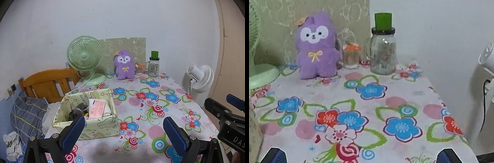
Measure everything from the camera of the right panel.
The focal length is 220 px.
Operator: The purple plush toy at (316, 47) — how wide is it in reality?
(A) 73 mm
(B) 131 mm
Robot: (B)
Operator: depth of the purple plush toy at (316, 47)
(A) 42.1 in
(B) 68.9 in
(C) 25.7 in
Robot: (C)
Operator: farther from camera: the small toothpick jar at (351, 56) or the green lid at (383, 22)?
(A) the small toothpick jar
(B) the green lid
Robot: (A)
